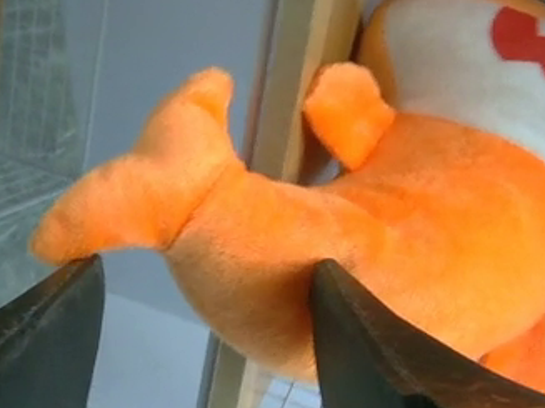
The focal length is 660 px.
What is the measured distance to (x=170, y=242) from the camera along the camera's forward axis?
0.461ft

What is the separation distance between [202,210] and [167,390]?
1.632 ft

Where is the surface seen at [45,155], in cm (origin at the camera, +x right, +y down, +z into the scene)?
(-18.1, -3.9, 51.1)

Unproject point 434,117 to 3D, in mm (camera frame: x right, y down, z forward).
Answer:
(46, -25, 191)

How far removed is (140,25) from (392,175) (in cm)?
27.9

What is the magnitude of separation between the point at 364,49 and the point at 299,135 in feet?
0.199

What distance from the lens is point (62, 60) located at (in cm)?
49.1

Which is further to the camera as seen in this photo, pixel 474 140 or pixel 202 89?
pixel 474 140

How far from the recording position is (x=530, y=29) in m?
0.204

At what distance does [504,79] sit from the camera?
19.4 centimetres

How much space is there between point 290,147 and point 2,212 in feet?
1.219

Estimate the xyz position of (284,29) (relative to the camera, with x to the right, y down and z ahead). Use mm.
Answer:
(3, -43, 160)

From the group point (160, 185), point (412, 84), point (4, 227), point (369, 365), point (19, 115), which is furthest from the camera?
point (4, 227)

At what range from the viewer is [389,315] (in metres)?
0.104

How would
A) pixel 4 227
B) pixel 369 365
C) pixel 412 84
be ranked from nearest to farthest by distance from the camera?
pixel 369 365 < pixel 412 84 < pixel 4 227

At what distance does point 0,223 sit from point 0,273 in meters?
0.046

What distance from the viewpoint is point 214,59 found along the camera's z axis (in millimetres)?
416

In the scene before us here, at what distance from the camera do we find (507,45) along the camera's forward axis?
20.0 cm

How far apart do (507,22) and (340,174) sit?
2.94 inches

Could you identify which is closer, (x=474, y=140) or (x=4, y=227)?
(x=474, y=140)

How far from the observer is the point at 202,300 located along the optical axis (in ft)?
0.479

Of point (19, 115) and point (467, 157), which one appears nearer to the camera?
point (467, 157)

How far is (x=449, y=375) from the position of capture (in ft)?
0.263
